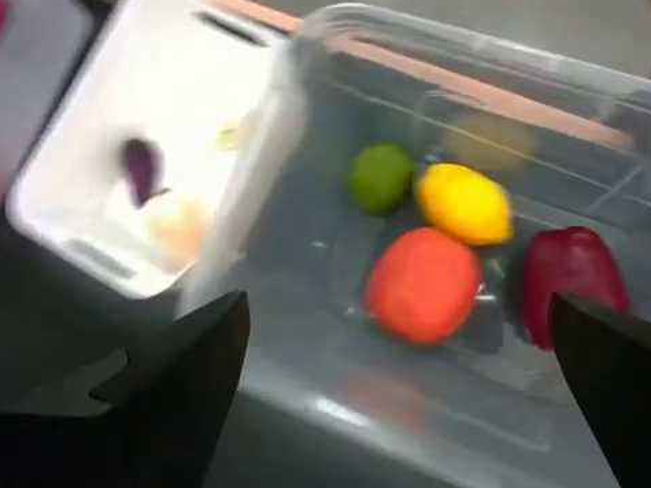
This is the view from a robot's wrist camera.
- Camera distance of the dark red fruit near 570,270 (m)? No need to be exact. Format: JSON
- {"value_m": 0.27}
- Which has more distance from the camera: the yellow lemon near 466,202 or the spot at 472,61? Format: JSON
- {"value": "yellow lemon near 466,202"}
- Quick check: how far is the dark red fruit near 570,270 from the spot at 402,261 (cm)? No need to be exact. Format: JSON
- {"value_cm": 11}
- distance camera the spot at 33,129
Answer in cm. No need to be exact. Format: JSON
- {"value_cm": 43}
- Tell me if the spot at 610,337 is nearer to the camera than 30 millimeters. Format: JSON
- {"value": false}
